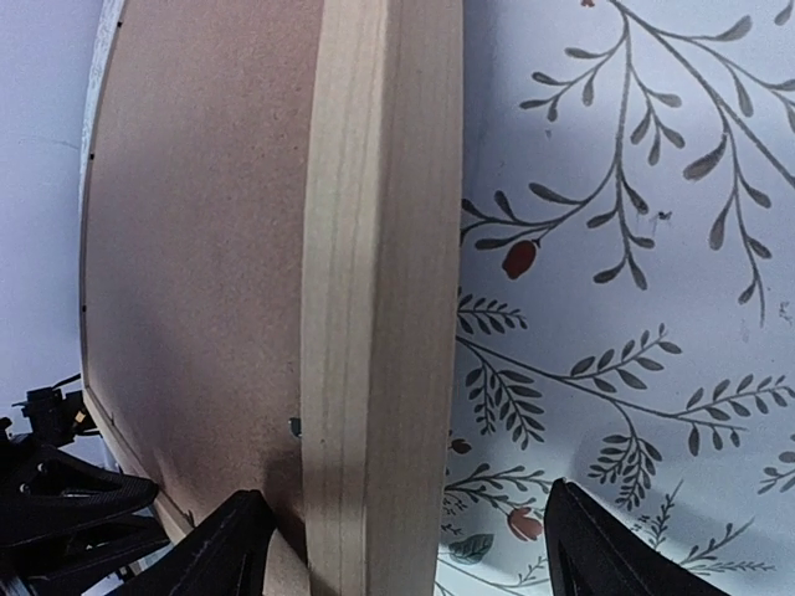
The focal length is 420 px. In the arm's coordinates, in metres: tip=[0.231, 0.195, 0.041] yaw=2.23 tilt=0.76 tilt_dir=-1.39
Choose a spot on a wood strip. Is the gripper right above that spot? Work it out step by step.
Wood strip: pixel (385, 142)
Spot straight below the gripper: (405, 512)
Offset right in the image ≈ 0.010 m (measured in the arm's xy plane; from this camera angle, the point appears left of the landing spot)
Offset up in the image ≈ 0.080 m
Image right, in the arm's axes = (cos(yaw), sin(yaw)) = (cos(2.23), sin(2.23)) = (-0.612, 0.790)
Image up, in the arm's axes = (-sin(yaw), cos(yaw)) = (-0.790, -0.612)
Move = offset right × image right + offset up × image up = 0.010 × (-0.612, 0.790) + 0.080 × (-0.790, -0.612) = (-0.069, -0.041) m
New position = tip + move = (0.231, 0.195) + (-0.069, -0.041) = (0.162, 0.154) m
Length of the move = √((-0.069)² + (-0.041)²) = 0.080 m
Lined up (within 0.02 m)? 0.080 ≥ 0.02, so no
